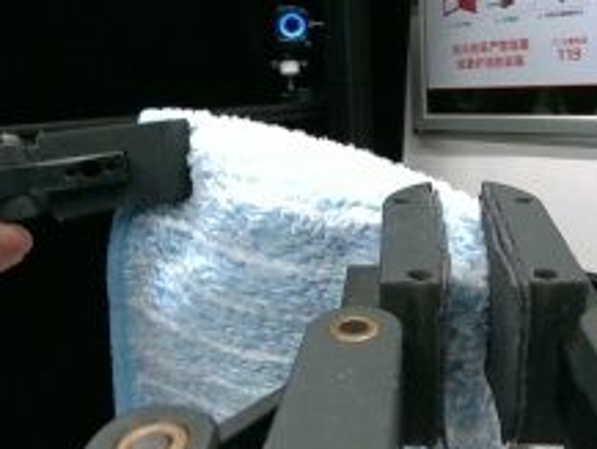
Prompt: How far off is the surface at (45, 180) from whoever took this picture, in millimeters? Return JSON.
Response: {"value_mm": 173}

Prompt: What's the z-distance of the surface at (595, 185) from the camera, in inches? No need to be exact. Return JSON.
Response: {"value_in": 49}

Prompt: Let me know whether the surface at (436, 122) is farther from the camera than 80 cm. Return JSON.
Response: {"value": true}

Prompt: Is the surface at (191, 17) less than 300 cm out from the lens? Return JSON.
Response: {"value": true}

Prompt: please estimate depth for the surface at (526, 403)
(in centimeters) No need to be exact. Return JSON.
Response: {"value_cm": 8}

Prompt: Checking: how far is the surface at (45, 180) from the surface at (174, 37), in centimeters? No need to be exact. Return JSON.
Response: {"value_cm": 114}

